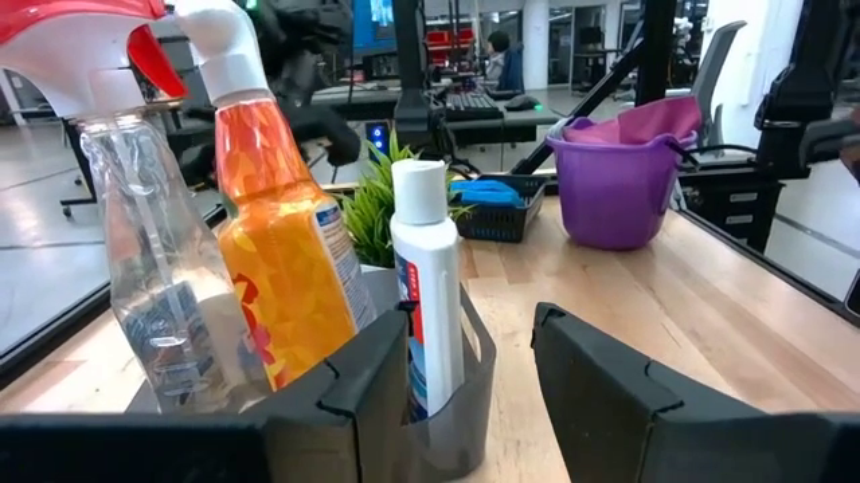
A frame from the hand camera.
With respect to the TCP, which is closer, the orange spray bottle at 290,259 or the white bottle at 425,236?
the white bottle
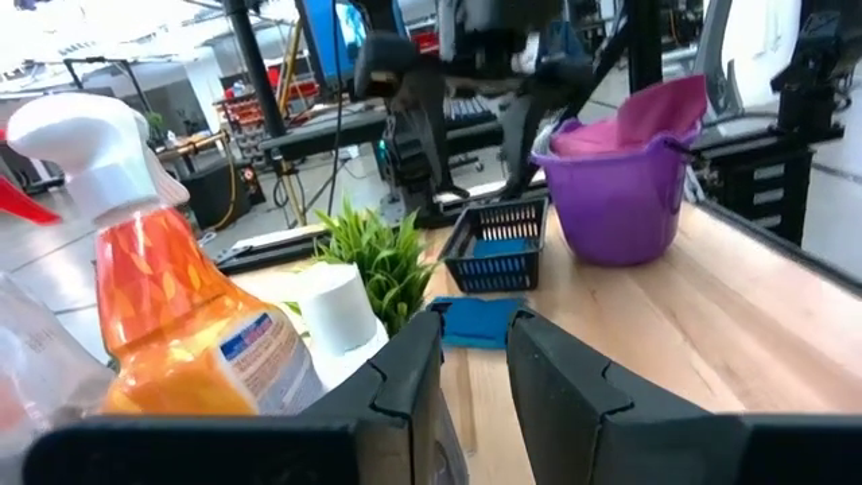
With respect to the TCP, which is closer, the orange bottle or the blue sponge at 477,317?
the orange bottle
